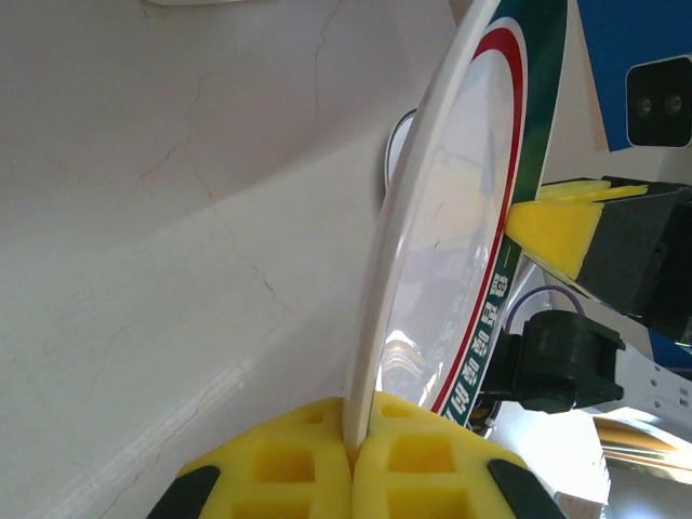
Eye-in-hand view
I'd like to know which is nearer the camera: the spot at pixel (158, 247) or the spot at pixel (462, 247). spot at pixel (462, 247)
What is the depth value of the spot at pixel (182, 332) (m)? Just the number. 0.251
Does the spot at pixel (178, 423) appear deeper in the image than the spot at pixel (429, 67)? no
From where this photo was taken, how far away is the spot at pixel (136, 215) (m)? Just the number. 0.239
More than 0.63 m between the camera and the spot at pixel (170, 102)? no
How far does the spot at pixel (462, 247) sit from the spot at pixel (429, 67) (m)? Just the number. 0.382
